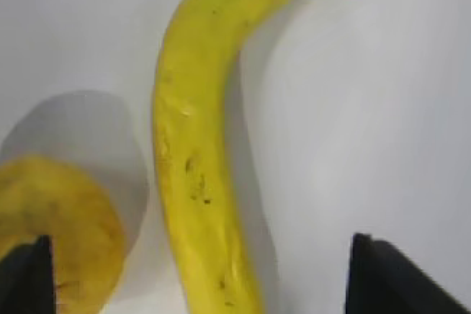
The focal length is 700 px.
Need to align with the banana seen at [228, 3]: what's my horizontal and vertical correction, in cm? Digits only. Count left and down as positive.
Answer:
[-1.7, -0.1]
From the fingertips, how far forward (along the gripper axis) is the banana seen at [228, 3], in cm? Digits only.
Answer:
20.0
